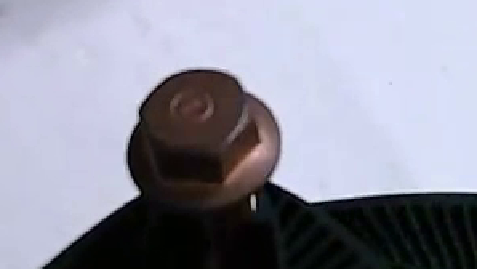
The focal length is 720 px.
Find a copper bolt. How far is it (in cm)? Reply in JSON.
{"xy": [204, 135], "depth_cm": 10.1}
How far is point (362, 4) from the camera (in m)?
0.37
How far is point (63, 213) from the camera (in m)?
0.28
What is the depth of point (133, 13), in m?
0.32
